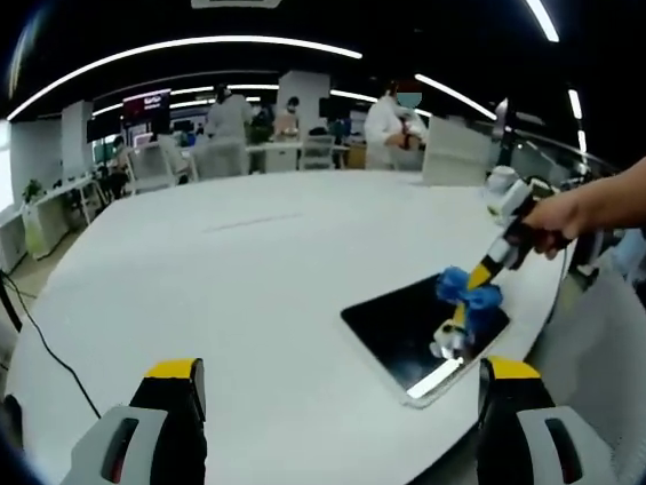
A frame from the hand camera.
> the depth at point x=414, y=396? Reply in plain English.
Its depth is about 7.6 inches.
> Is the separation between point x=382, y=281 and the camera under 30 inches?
yep
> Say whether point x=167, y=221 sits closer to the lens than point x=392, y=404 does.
nope
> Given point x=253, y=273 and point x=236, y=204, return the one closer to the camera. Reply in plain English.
The closer one is point x=253, y=273.
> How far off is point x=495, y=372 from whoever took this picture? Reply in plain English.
About 2.9 inches from the camera.
